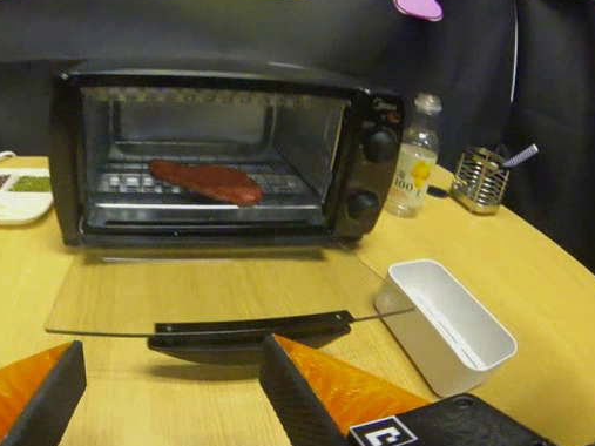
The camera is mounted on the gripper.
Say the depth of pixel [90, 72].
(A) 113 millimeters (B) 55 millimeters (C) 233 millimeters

(C)

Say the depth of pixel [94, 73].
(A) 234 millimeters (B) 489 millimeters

(A)

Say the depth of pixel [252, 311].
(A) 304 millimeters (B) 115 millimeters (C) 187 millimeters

(A)

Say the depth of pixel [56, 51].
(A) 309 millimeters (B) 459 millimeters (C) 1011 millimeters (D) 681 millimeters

(B)

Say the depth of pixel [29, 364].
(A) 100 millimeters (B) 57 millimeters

(A)

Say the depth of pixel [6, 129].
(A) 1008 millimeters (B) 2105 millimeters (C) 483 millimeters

(C)

